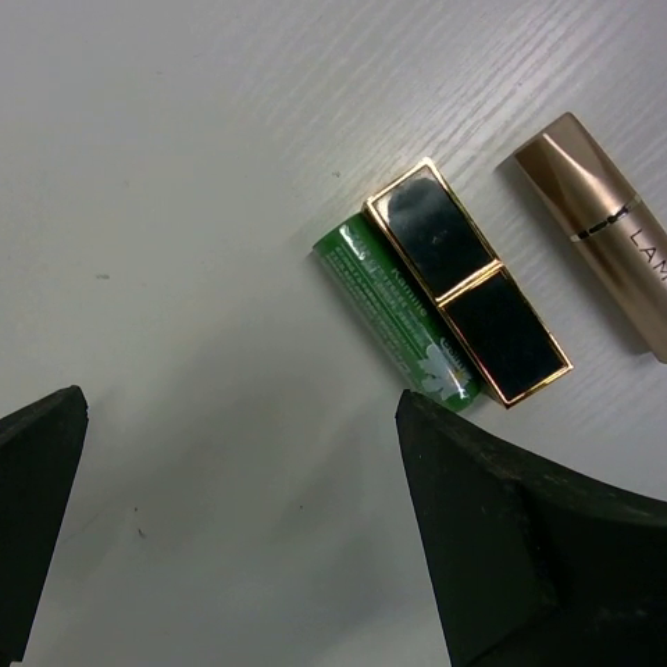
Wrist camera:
If I nudge the rose-gold lipstick tube at (600, 211) horizontally to decrease its separation from the gripper, does it move left or right?
a. left
b. right
a. left
After trading the spots of the rose-gold lipstick tube at (600, 211) and the green tube at (353, 253), which way would the rose-gold lipstick tube at (600, 211) have moved in the picture, right or left?
a. left
b. right
a. left
